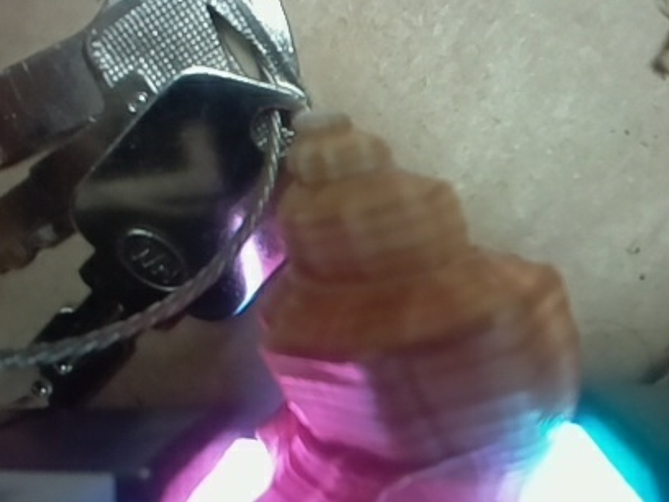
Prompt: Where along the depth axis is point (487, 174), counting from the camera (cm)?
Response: around 6.1 cm

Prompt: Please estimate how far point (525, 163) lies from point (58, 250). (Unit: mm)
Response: around 55 mm

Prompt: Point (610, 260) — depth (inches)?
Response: around 2.4 in

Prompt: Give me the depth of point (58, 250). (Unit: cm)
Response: around 6.5 cm

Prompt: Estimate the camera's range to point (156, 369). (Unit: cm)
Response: around 6.8 cm

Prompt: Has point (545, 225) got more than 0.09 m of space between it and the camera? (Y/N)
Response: N

